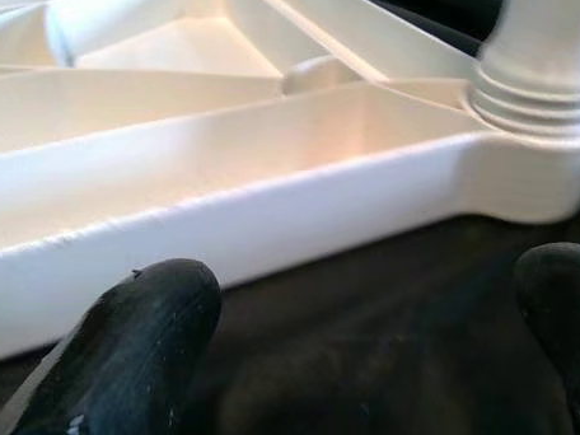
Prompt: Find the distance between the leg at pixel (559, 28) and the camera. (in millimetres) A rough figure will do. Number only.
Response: 139

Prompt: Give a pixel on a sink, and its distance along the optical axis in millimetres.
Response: No sink in this image

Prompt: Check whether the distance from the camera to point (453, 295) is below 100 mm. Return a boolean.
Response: False

